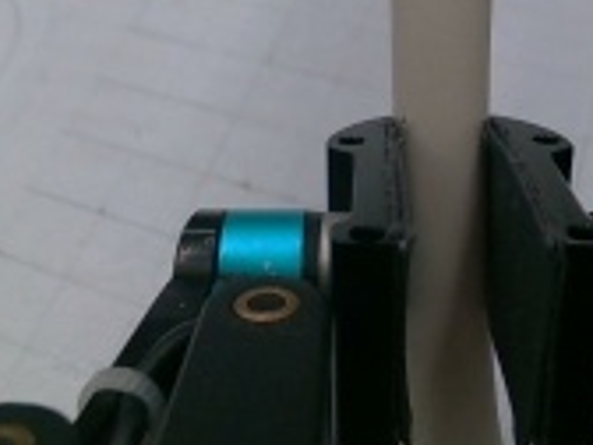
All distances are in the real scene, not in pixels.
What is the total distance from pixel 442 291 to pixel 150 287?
0.125 m

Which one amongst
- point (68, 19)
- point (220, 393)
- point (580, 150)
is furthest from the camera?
point (68, 19)

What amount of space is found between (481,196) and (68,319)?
14.1 centimetres

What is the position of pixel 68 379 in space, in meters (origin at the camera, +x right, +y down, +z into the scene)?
(-0.055, 0.038, 0.199)

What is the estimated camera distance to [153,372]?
0.224 feet

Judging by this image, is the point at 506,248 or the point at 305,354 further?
the point at 506,248

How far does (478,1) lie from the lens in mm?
93

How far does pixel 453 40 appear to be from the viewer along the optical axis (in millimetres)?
92

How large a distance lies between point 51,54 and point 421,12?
7.06 inches

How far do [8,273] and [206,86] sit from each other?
0.074m

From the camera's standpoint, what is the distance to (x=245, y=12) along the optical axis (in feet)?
0.775

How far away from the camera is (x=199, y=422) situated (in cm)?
5.7

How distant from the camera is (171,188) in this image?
21.5 cm

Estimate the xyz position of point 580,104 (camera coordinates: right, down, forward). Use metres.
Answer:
(0.077, -0.032, 0.200)

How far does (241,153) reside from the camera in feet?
0.705

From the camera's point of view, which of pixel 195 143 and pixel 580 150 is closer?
pixel 580 150

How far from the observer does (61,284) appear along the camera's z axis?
21.0cm

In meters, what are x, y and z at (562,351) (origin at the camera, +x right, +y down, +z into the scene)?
(0.025, 0.012, 0.072)

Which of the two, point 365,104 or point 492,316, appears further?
point 365,104

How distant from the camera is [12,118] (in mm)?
237

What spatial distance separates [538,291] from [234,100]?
16.0 centimetres

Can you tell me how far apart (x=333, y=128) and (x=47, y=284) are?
86 mm

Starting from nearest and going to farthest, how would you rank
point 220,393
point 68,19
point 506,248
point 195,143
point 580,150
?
point 220,393
point 506,248
point 580,150
point 195,143
point 68,19
